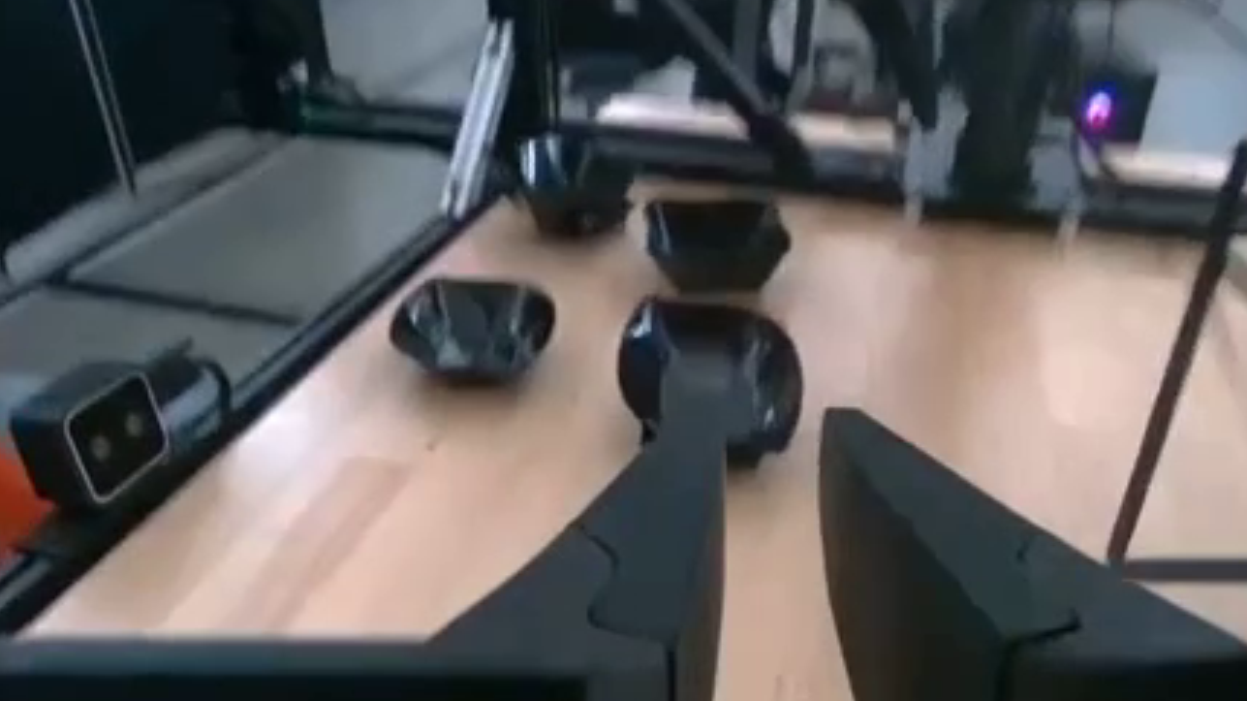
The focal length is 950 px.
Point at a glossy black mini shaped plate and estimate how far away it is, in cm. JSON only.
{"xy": [469, 327], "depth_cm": 49.3}
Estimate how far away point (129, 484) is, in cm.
39.0
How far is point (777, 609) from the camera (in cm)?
35.5
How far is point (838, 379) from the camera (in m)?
0.493
